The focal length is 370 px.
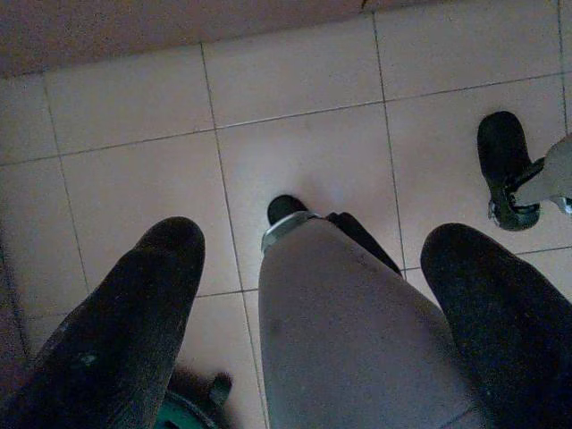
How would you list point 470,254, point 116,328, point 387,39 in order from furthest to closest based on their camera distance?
point 387,39 > point 470,254 > point 116,328

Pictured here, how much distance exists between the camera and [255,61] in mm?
566

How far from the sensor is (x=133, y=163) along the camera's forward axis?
1.941 ft

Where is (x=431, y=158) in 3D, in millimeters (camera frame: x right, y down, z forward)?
(229, -87, 579)

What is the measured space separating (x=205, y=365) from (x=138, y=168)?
35.4cm

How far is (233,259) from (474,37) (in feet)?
1.699

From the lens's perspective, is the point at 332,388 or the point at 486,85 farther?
the point at 486,85

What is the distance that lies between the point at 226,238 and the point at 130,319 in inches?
21.43

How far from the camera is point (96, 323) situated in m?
0.060

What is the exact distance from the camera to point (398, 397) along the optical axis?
88 mm

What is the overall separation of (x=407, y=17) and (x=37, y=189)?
0.660 metres

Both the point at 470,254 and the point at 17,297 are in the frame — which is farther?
the point at 17,297

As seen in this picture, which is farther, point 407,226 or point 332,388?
point 407,226

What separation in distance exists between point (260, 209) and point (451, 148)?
324mm

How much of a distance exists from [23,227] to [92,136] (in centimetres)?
19.9

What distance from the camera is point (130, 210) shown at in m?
0.601

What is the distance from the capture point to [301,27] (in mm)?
557

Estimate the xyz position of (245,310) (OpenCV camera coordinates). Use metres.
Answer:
(-0.073, 0.166, 0.610)

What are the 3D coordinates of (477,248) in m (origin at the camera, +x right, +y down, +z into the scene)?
(0.044, 0.008, 0.084)

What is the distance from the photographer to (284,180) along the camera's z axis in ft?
1.932

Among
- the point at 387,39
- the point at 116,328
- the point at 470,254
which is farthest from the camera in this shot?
the point at 387,39

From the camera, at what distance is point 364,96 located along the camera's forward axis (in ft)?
1.868

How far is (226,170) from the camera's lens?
0.589 metres
